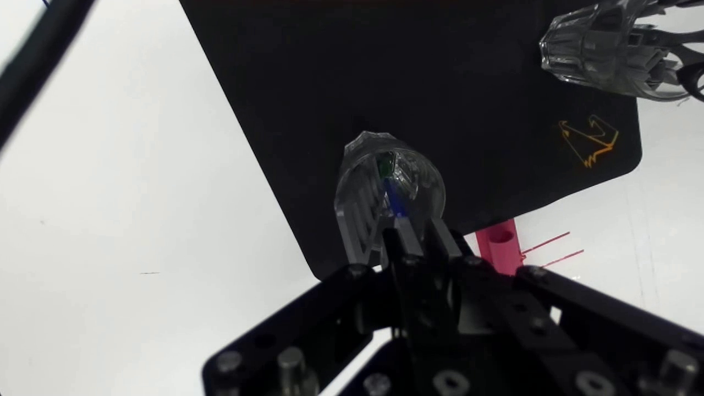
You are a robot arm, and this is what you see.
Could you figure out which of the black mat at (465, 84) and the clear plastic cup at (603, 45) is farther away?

The black mat

